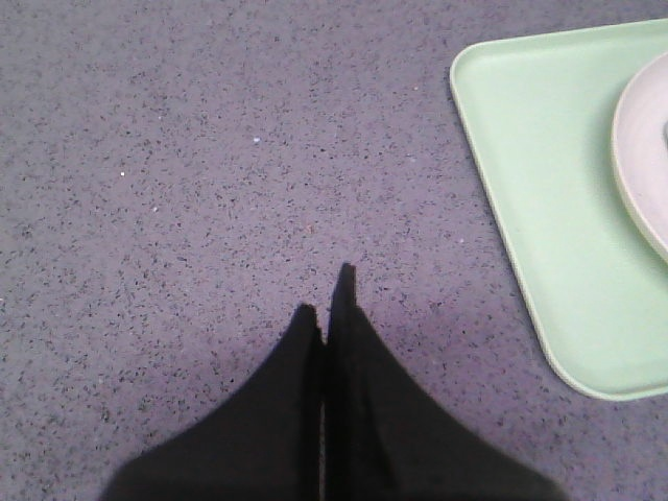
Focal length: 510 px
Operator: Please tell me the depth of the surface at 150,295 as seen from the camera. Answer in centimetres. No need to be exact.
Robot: 32 centimetres
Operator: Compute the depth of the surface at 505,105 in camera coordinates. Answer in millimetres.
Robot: 383 millimetres
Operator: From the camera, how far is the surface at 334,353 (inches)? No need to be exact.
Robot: 4 inches
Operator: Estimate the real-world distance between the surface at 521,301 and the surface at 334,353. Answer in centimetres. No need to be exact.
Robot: 23 centimetres
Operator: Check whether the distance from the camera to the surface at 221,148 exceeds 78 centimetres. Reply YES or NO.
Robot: NO
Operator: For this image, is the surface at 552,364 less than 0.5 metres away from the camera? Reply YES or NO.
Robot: YES
